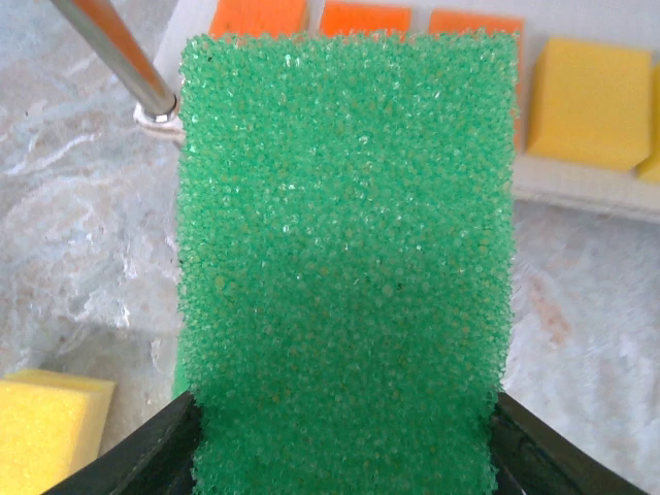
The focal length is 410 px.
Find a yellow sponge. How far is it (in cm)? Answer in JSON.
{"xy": [590, 119], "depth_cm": 26.9}
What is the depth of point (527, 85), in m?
0.297
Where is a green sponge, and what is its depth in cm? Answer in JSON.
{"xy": [347, 244], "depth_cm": 7.6}
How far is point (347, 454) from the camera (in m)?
0.075
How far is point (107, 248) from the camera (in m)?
0.349
